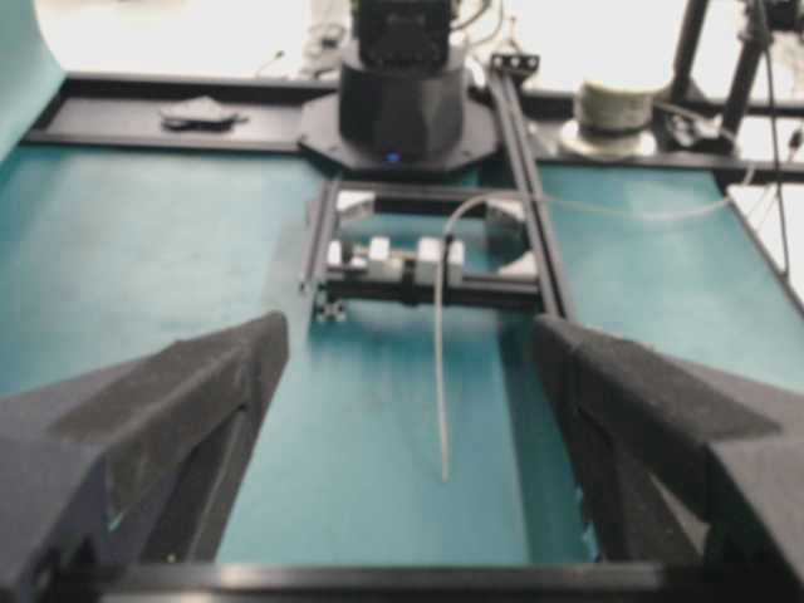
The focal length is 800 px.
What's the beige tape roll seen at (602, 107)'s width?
4.6 centimetres.

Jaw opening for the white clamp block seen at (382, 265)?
2.4 centimetres.

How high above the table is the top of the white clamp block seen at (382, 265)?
4.8 centimetres.

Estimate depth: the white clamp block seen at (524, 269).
58.5 centimetres.

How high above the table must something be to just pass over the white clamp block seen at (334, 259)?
3.9 centimetres.

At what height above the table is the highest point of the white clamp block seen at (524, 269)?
2.9 centimetres.

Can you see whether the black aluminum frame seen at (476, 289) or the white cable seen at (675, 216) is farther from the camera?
The white cable.

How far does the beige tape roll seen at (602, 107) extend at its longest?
7.7 centimetres.

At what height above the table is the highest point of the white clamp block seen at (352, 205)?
2.7 centimetres.

